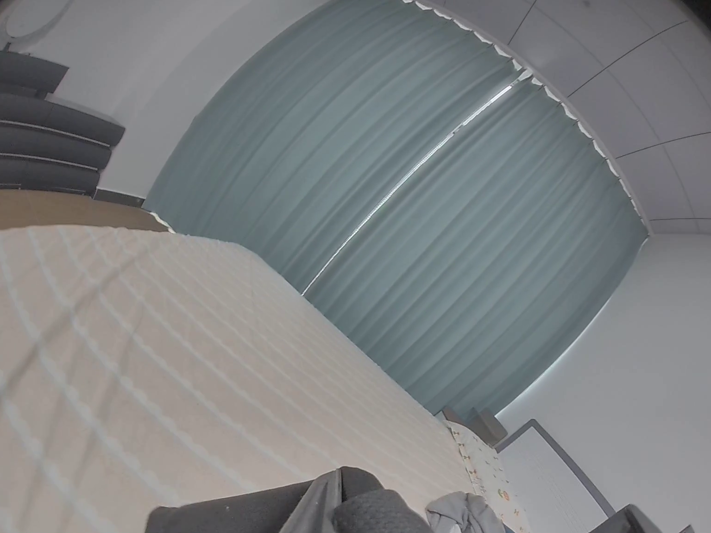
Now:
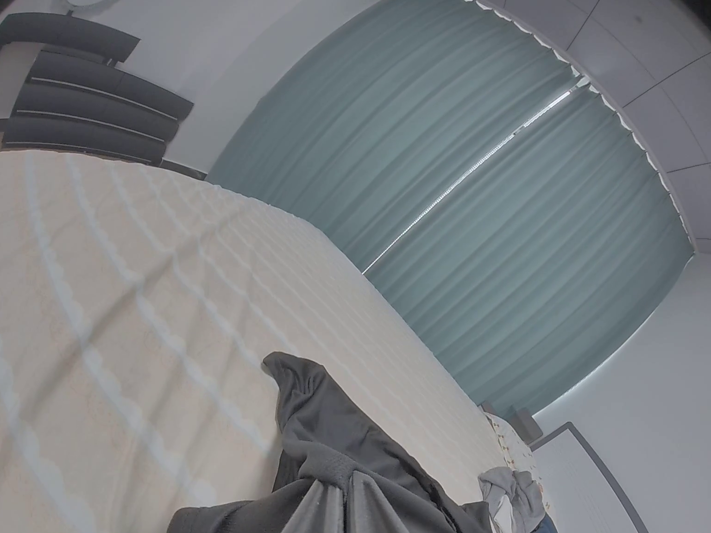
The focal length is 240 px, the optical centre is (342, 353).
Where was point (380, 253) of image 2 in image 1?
[320, 269]
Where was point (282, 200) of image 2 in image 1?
[219, 221]
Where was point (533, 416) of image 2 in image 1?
[496, 415]
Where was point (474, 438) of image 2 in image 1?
[425, 460]
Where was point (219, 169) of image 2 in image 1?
[157, 193]
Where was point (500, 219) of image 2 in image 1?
[442, 223]
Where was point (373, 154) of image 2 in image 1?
[307, 167]
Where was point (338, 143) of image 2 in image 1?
[272, 158]
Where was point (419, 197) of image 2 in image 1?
[357, 207]
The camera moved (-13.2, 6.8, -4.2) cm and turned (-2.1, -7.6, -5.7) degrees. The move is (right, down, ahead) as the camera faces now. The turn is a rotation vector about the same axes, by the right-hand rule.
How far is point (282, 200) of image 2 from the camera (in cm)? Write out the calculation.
Match in image 1: (219, 221)
Lens distortion: too large to triangulate
Depth ≈ 156.5 cm
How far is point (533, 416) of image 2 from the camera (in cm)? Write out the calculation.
Match in image 1: (496, 415)
Lens distortion: too large to triangulate
Depth ≈ 153.4 cm
